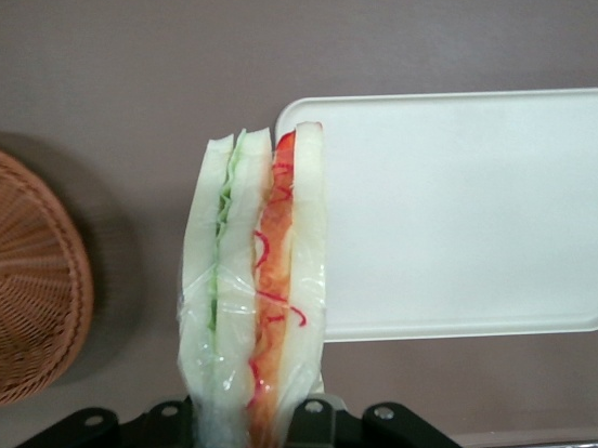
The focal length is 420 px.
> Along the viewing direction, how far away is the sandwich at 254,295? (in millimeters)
About 129 mm.
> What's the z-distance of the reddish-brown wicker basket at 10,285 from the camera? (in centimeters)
It's roughly 45.3 cm from the lens.
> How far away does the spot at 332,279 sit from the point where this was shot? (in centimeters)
Approximately 46.6 cm.
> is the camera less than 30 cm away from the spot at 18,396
No
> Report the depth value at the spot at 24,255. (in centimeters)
44.6 cm, roughly.
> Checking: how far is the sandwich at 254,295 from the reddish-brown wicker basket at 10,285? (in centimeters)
It's about 44.2 cm.
